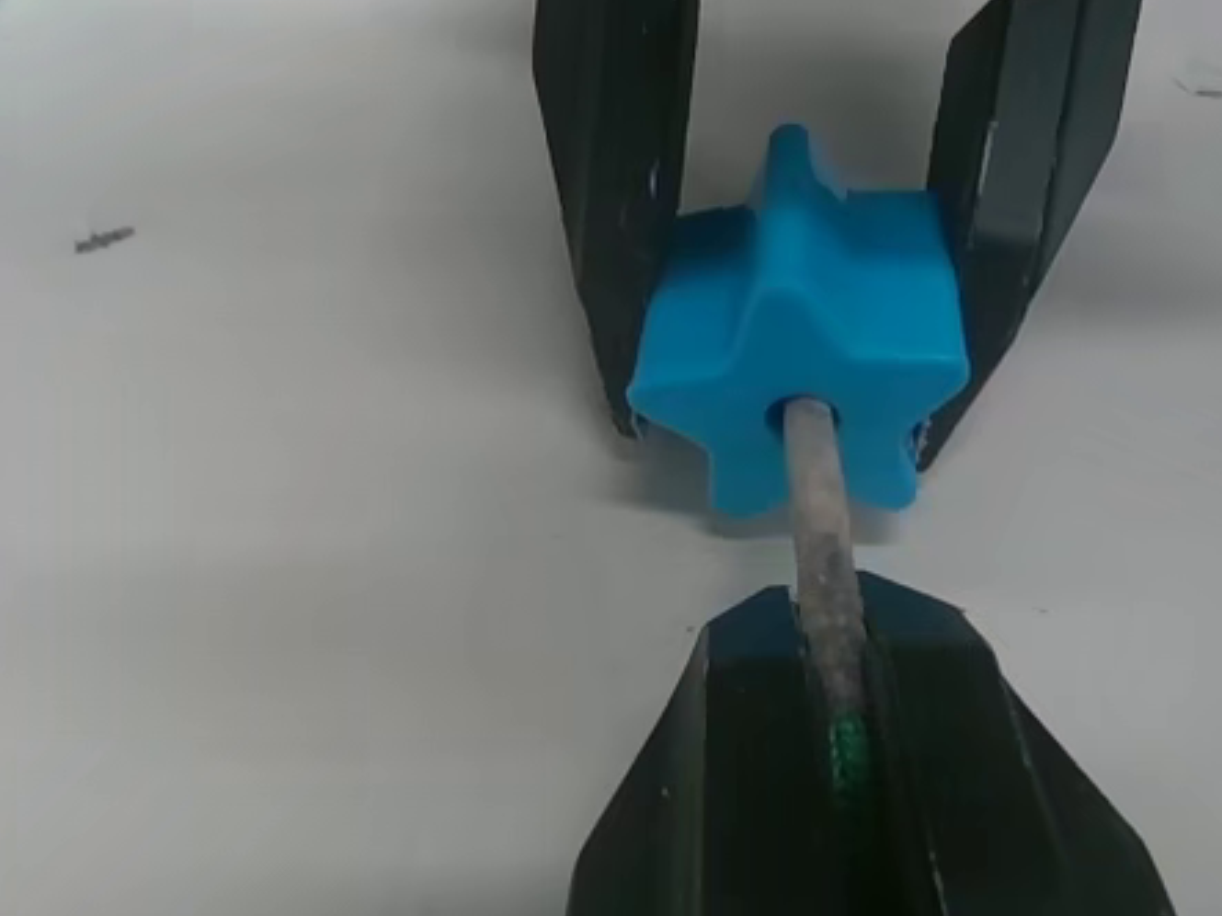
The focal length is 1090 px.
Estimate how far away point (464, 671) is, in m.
0.12
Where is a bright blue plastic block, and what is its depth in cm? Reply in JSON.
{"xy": [817, 291], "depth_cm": 10.3}
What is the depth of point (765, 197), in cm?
11.3
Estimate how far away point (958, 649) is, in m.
0.08
